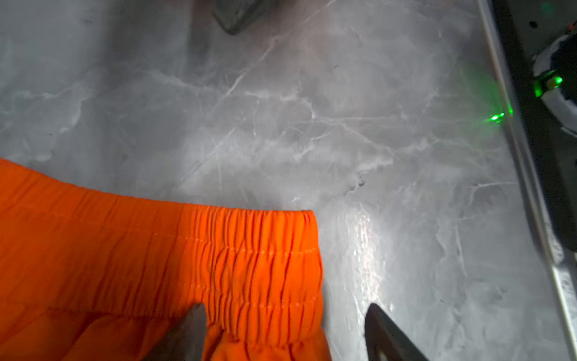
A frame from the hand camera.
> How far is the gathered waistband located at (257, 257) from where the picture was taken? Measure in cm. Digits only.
10.4
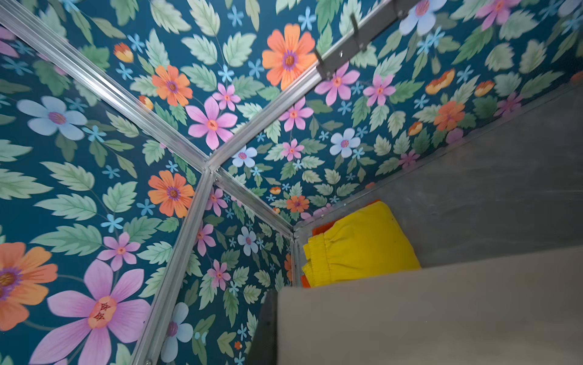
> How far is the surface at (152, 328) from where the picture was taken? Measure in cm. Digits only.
32.5
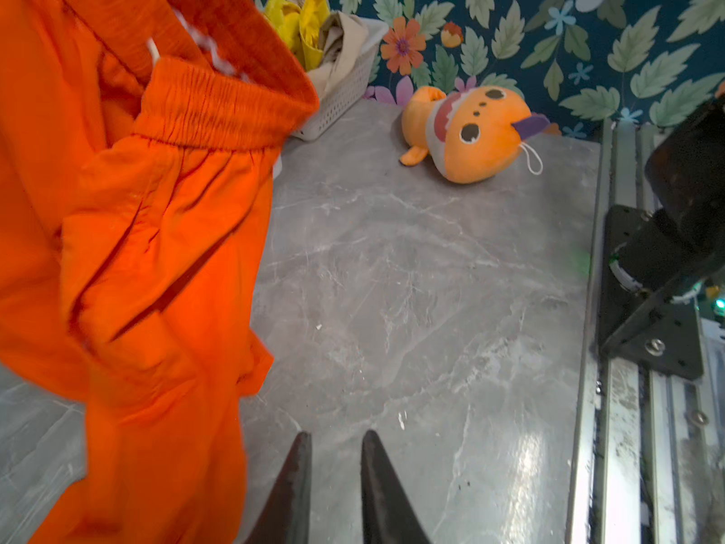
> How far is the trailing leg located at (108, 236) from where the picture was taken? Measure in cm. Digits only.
16.2
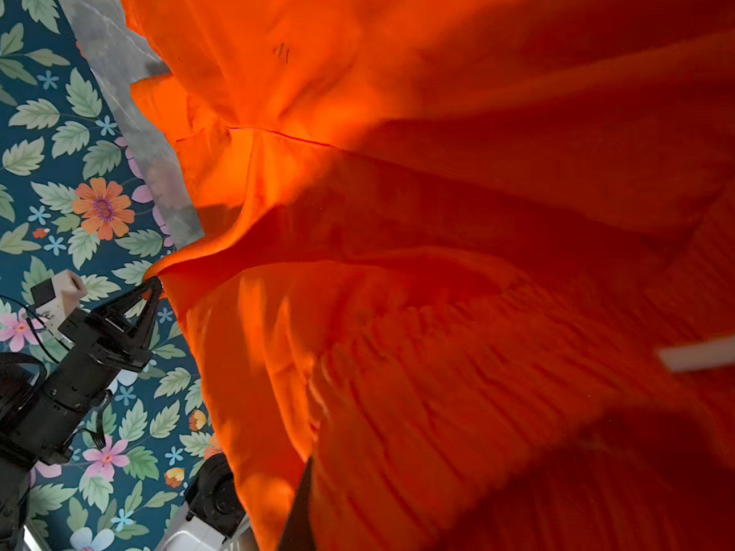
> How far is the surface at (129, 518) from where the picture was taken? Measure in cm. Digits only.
69.6
